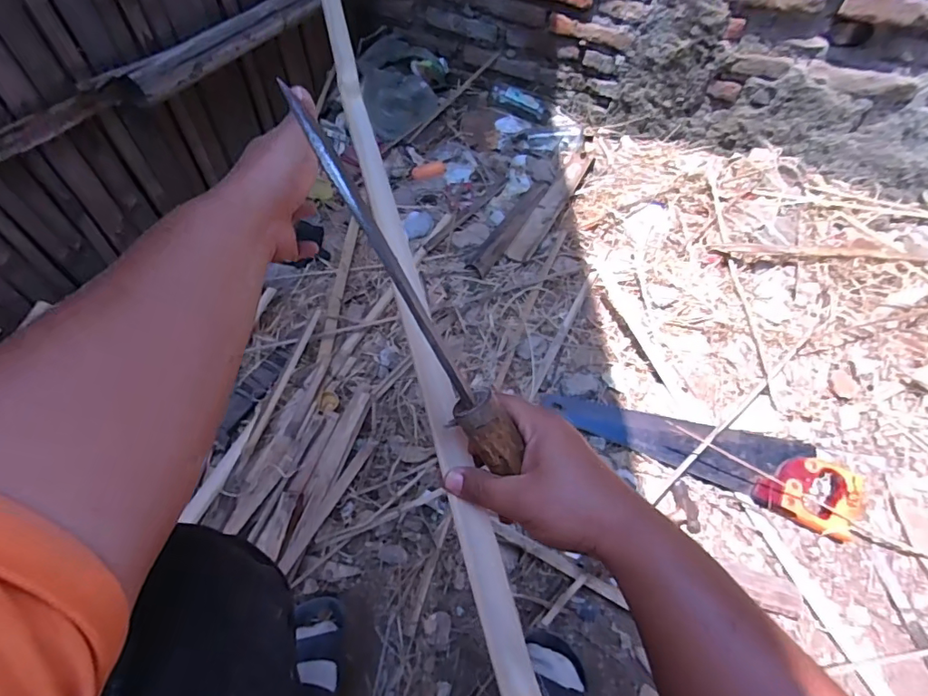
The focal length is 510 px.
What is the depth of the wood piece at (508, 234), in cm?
109.1
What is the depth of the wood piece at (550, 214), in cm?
113.8
